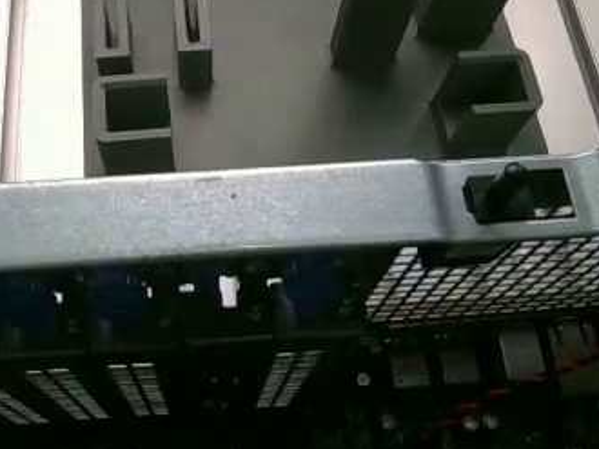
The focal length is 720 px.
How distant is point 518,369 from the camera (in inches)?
9.84

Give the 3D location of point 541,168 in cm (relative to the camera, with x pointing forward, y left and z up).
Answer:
(13.9, -4.5, 1.1)

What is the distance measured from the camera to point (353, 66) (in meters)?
0.345

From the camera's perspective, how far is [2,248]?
0.118m

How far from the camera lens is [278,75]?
340 millimetres

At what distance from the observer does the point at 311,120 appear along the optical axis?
1.089 ft

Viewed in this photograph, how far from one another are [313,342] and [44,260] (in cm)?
7.2

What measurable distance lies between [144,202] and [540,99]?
0.731 ft

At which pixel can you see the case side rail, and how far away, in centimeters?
(195, 224), 12.4 centimeters

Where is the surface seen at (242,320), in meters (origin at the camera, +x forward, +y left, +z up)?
(0.162, 0.013, -0.022)

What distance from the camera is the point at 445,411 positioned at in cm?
26.4

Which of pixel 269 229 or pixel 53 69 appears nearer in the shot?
pixel 269 229

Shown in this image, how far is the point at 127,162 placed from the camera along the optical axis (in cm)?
29.6

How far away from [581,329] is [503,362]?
3.0 cm

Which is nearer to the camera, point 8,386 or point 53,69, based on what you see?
point 8,386

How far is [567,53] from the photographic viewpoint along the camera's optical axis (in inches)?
14.49

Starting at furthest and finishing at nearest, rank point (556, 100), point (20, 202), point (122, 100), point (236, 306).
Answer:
1. point (556, 100)
2. point (122, 100)
3. point (236, 306)
4. point (20, 202)

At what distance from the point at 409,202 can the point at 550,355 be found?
5.77 inches
